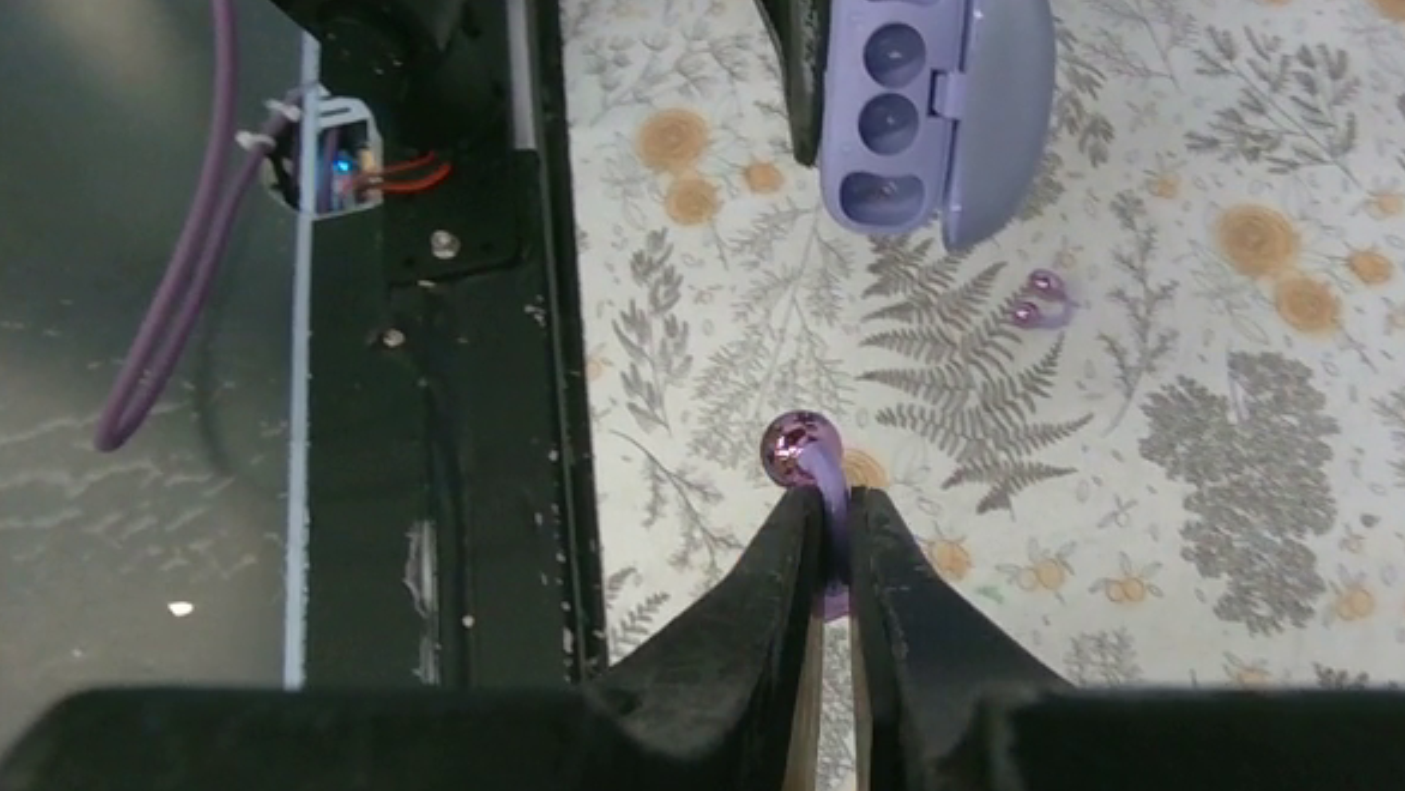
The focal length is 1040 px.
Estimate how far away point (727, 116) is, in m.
0.558
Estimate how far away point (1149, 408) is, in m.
0.482
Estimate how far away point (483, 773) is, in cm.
3.2
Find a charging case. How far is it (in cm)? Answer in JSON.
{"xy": [941, 46], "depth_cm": 21.5}
